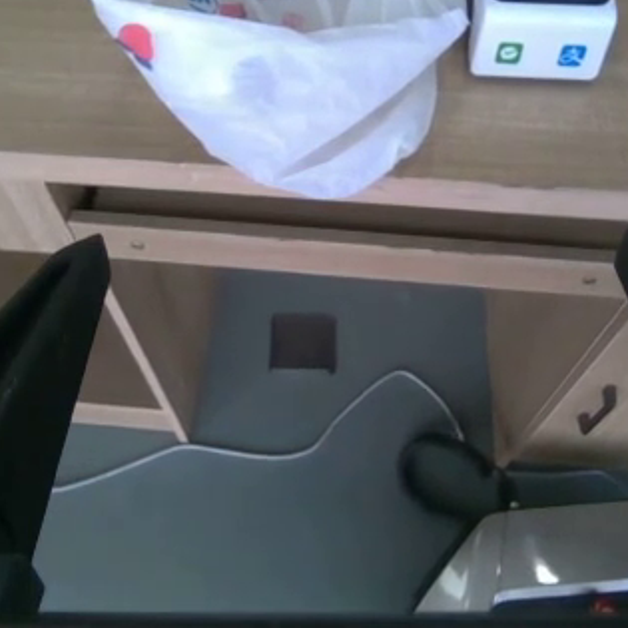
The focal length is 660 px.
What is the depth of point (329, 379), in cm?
114.9
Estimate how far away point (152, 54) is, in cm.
40.4
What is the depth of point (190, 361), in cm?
105.3
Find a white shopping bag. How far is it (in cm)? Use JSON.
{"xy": [262, 60], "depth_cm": 39.5}
